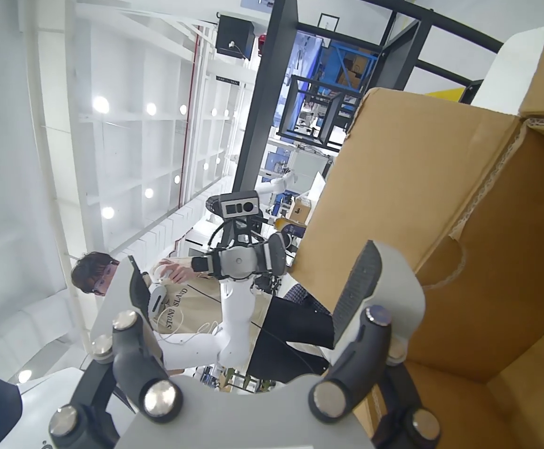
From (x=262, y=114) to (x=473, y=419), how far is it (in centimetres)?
73.3

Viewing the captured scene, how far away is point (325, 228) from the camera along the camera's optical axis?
0.903 feet

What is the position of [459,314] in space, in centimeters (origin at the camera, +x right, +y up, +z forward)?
(17.4, -8.3, 20.8)

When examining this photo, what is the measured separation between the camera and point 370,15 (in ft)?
8.422

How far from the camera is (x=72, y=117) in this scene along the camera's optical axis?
315.7 cm

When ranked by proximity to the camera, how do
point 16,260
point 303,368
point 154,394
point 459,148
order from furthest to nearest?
1. point 16,260
2. point 303,368
3. point 459,148
4. point 154,394

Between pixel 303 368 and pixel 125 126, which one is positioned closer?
pixel 303 368

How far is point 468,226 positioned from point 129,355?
234mm

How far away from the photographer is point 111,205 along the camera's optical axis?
4.379 m

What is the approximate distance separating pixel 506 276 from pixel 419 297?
7.48 inches

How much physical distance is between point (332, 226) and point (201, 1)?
153.32 inches

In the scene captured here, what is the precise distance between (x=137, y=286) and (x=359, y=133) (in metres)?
0.249

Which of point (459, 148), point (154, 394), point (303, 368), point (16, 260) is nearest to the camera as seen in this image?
point (154, 394)

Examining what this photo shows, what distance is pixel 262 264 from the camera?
335mm

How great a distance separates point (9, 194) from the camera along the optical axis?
2964mm

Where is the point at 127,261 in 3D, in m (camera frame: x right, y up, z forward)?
(-0.068, -0.018, 0.102)

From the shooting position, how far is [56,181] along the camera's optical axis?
345.7 centimetres

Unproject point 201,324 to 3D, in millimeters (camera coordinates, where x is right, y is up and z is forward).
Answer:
(-284, -407, 892)

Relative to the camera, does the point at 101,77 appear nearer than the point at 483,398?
No

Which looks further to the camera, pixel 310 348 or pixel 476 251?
pixel 310 348

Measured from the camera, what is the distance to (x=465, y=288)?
0.655ft

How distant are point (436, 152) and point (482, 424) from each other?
24.2 cm

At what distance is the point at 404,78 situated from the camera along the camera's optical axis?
21.05 inches
